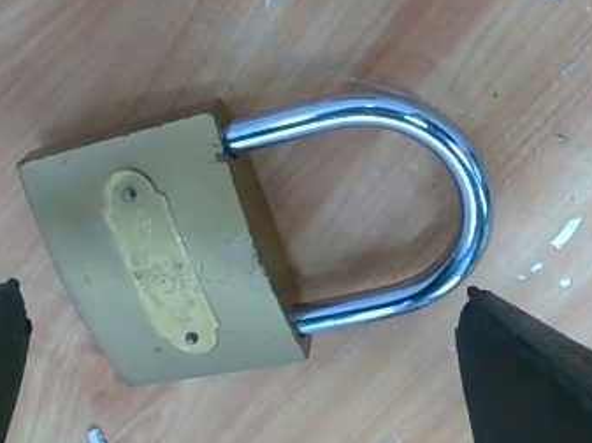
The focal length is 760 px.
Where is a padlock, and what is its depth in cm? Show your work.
Location: (150, 208)
Edge pixels: (65, 285), (483, 168)
Size in pixels = sqrt((483 - 65)^2 + (285 - 168)^2) = 434 px
Physical size: about 10.0 cm
Depth = focal length * physical size / size in pixels = 760 * 10.0 / 434 = 17.5 cm
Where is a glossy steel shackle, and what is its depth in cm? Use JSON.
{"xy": [346, 111], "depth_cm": 15.7}
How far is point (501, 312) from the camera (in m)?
0.129
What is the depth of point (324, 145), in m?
0.171
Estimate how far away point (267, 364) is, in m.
0.186
